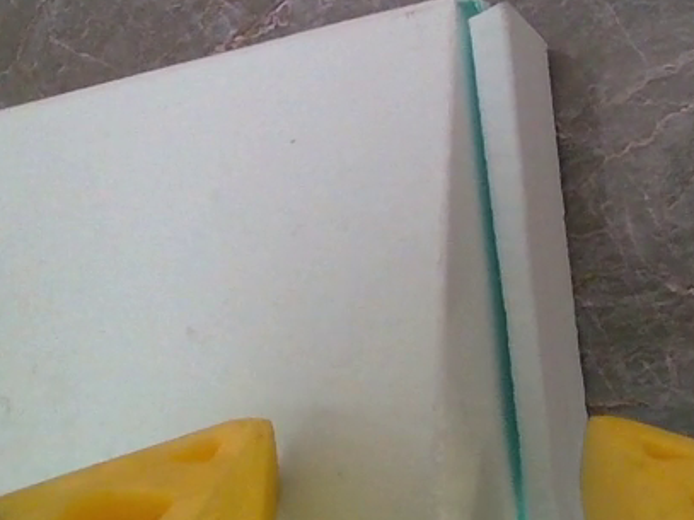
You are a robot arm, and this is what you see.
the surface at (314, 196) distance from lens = 11.1 centimetres
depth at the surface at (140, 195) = 13.4 centimetres
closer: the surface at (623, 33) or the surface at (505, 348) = the surface at (505, 348)
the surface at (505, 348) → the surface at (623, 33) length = 7.4 centimetres
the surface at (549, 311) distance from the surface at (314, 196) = 4.8 centimetres
